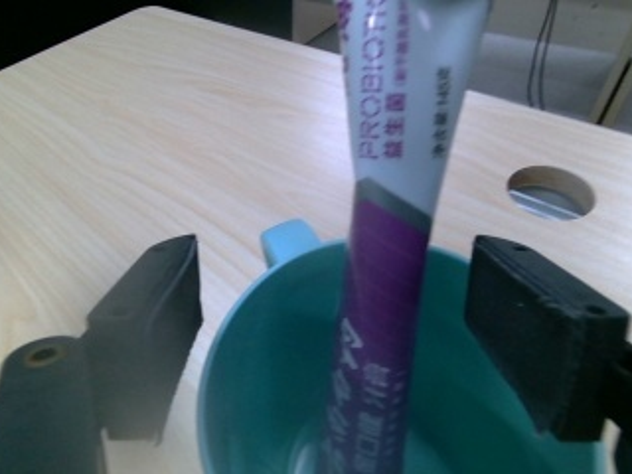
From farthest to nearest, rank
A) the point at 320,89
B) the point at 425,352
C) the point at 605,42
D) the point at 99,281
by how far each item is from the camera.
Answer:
the point at 605,42 → the point at 320,89 → the point at 99,281 → the point at 425,352

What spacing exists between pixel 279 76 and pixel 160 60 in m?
0.15

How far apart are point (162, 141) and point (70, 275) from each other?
139mm

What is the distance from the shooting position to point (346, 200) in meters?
0.28

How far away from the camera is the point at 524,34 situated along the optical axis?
4.099ft

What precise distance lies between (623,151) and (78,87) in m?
0.48

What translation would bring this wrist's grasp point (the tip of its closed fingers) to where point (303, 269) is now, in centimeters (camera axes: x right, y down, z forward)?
(-0.7, 0.3, 1.4)

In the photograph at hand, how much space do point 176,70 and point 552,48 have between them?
1.20 meters

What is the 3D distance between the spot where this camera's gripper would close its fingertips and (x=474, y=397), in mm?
74

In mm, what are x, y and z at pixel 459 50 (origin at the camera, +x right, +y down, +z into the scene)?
(27, -36, 83)

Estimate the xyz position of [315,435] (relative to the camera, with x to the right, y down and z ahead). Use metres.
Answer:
(-0.001, 0.081, 0.174)

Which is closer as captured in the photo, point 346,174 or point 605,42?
point 346,174

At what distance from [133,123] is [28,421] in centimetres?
36.8

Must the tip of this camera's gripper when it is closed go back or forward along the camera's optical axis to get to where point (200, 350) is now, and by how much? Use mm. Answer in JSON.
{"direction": "forward", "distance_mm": 104}

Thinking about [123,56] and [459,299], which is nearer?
[459,299]

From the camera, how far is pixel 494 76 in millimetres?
1404

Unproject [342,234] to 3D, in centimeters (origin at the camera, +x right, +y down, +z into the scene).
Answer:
(1.6, -0.2, 26.5)

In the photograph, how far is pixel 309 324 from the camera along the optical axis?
14.1 centimetres

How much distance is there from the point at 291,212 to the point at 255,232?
0.03 m

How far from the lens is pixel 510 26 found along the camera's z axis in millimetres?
1257

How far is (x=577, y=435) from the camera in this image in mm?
72

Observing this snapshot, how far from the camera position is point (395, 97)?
0.262 ft

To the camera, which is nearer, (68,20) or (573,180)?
(573,180)

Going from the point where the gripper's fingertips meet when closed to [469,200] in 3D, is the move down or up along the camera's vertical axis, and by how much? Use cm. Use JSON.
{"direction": "up", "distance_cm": 2.9}

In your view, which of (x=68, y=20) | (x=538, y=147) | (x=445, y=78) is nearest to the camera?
(x=445, y=78)

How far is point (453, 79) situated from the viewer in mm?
84

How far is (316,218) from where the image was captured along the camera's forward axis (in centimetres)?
27.5
